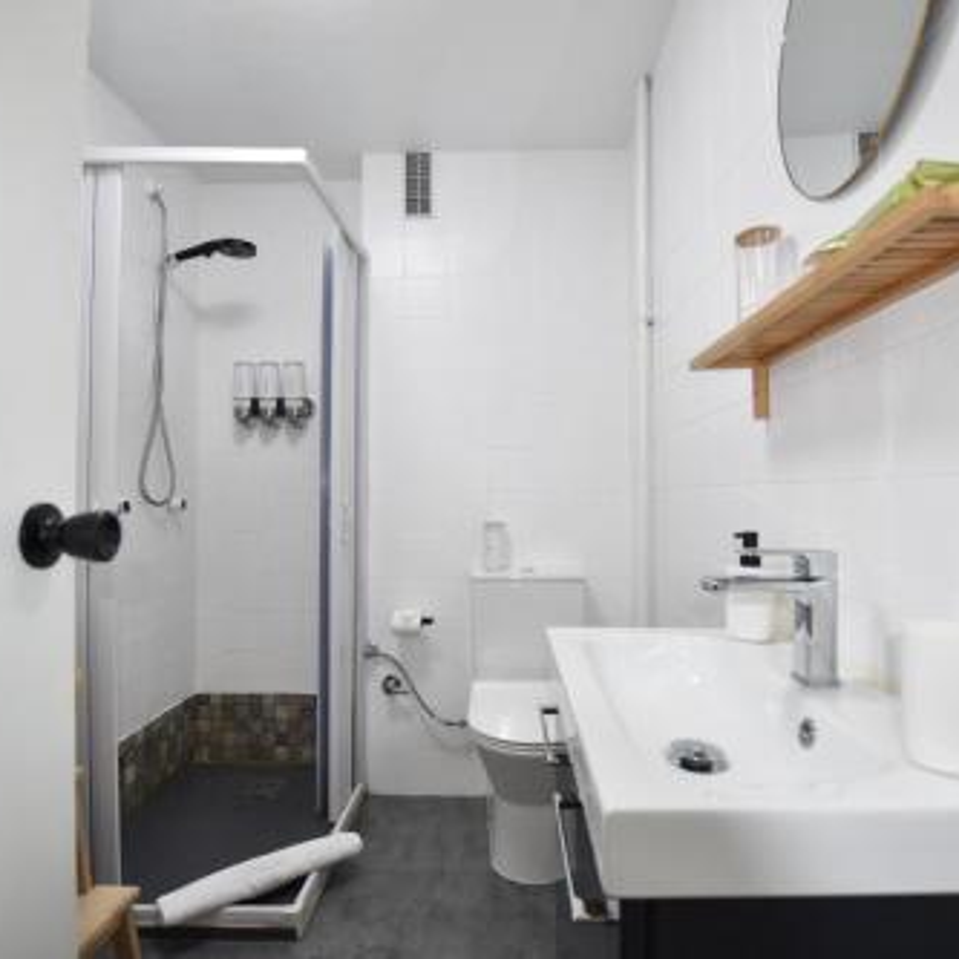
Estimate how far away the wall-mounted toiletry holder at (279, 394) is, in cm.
234.6
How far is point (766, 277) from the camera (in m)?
1.068
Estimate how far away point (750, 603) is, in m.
1.039
